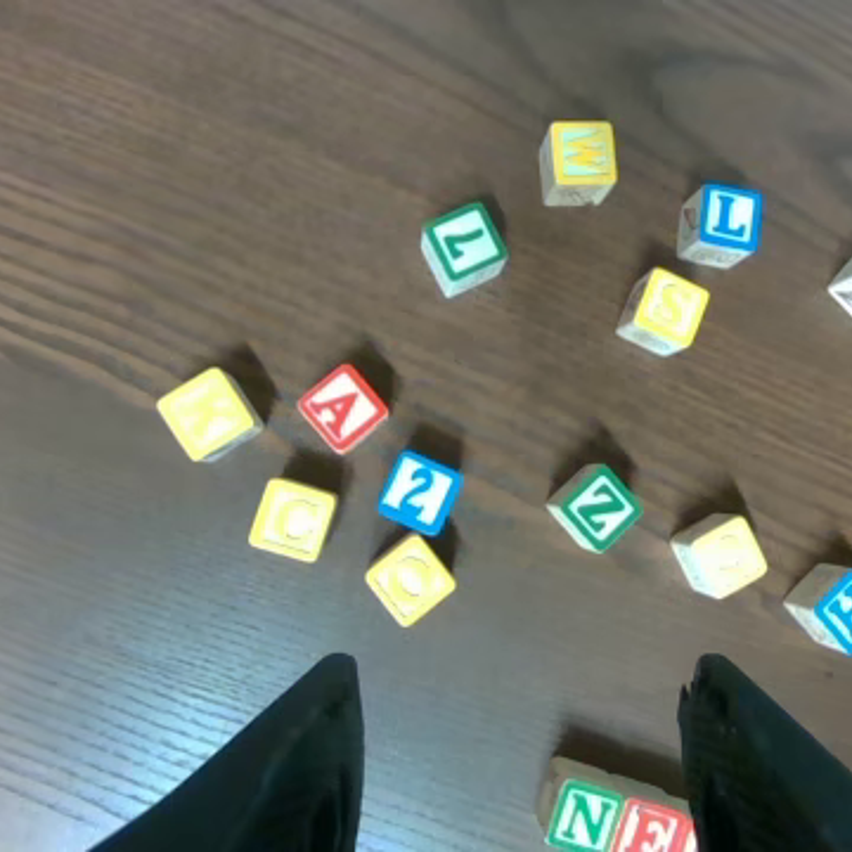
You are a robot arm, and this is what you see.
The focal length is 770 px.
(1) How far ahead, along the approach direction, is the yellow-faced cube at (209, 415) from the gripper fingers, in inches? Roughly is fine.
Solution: 9
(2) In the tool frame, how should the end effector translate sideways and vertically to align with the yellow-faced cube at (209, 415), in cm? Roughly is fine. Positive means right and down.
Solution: (-13, 7)
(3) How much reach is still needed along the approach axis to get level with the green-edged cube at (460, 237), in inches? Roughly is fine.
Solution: 11
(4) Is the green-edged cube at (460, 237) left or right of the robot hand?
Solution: left
